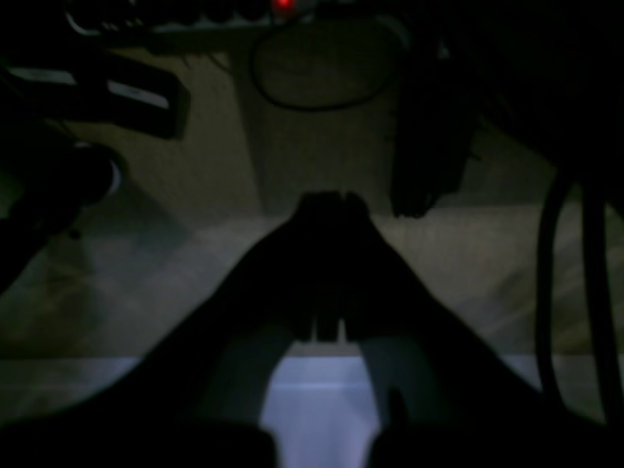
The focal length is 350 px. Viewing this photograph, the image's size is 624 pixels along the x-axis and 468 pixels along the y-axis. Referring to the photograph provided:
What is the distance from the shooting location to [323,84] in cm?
57.5

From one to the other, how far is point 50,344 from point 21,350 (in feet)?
0.448

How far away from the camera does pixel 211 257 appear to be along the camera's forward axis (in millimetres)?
866

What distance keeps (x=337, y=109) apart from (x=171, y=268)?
0.583 m

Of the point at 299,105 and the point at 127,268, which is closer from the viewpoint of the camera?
the point at 299,105

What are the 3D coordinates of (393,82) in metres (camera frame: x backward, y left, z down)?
(-0.566, -0.132, -0.243)

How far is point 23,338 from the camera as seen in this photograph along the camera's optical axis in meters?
1.172

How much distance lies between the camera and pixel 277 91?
1.938 feet

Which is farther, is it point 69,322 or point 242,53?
point 69,322

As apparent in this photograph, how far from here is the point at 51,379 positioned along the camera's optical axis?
110.0 centimetres

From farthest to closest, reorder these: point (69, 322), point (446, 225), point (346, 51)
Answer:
1. point (69, 322)
2. point (446, 225)
3. point (346, 51)

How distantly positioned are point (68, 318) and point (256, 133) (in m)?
0.888

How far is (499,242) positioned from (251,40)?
0.644 meters

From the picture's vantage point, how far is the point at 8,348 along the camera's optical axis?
3.972ft

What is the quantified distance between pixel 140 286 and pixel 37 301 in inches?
13.67

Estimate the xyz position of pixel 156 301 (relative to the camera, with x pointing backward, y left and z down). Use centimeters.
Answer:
(-100.1, 43.3, 18.8)

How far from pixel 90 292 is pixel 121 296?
0.084 m

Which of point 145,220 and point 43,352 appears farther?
point 43,352

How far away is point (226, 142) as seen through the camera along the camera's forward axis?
661 mm

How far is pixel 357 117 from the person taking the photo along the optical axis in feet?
1.999

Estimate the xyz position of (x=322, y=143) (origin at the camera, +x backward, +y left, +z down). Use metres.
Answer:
(-0.647, -0.019, -0.166)

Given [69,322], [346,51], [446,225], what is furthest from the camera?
[69,322]

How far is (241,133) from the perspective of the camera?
2.120 ft
